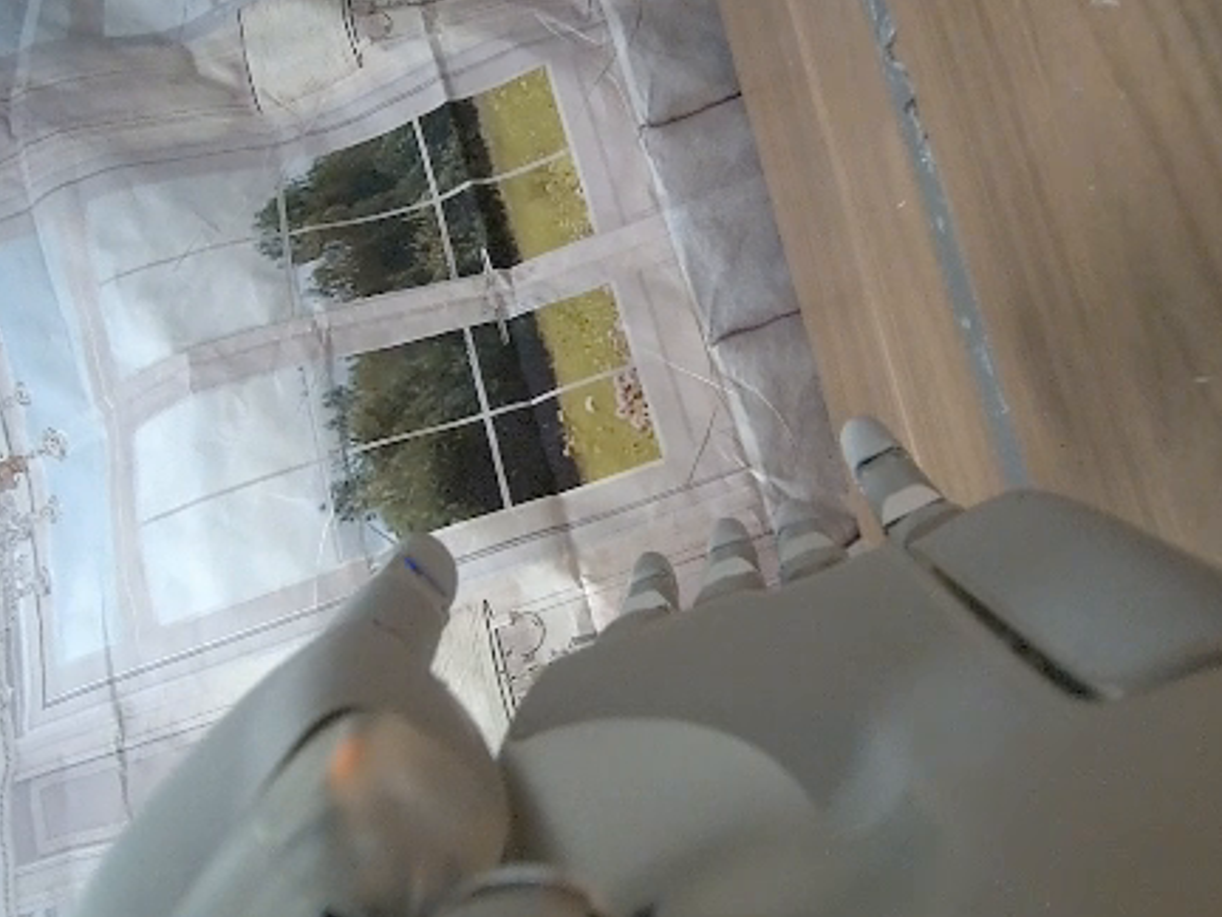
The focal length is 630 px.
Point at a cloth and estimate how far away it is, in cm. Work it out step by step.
Location: (702, 148)
Edges: (691, 118), (755, 324)
Apparent size = √((755 − 691)² + (324 − 118)²) = 216 px
Physical size ≈ 17.4 cm
Depth = focal length × physical size / apparent size = 630 × 17.4 / 216 = 50.8 cm
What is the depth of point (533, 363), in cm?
51.5
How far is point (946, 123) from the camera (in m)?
0.222
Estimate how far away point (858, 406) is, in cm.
41.5
